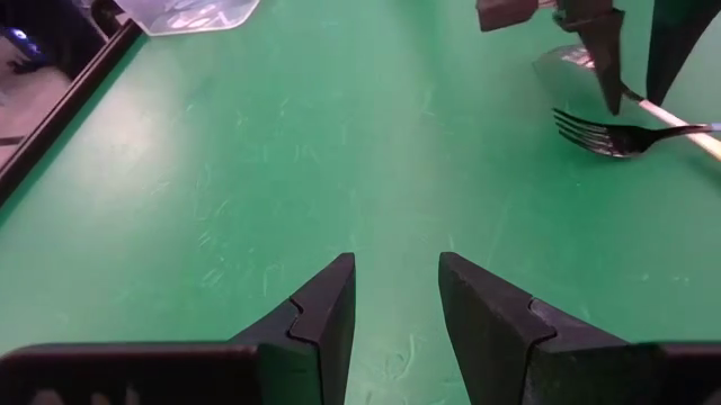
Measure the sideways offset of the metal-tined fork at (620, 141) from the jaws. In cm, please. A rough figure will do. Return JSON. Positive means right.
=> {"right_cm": 16}
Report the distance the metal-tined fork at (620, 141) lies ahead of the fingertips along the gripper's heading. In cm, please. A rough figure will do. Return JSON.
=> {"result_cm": 14}
